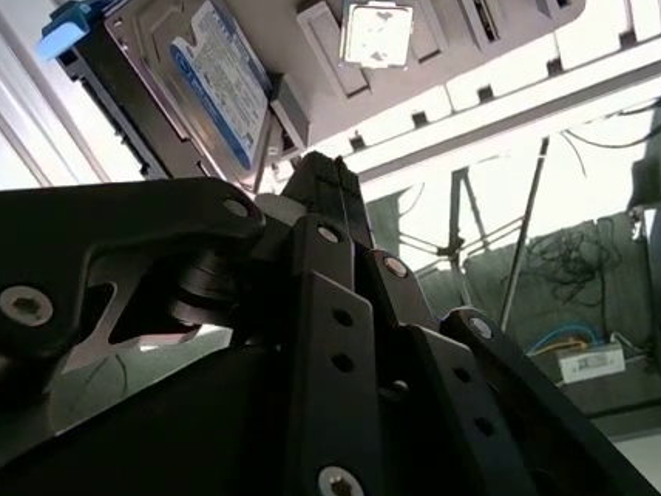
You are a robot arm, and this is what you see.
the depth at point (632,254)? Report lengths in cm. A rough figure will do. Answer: 144
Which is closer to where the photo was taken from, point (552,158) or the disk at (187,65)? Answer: disk at (187,65)
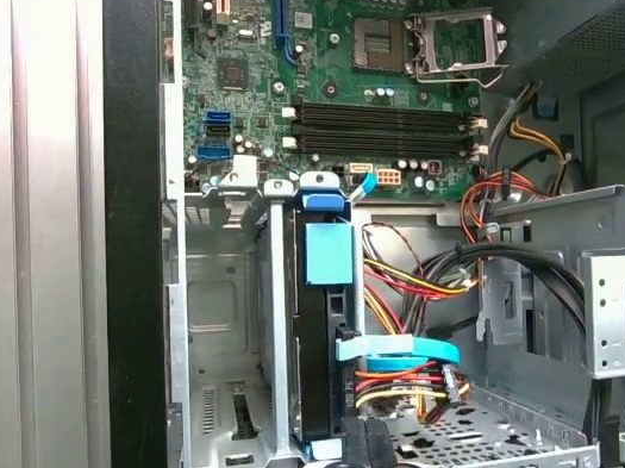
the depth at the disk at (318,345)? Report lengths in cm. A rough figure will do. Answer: 20
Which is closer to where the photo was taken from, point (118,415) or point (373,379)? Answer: point (118,415)
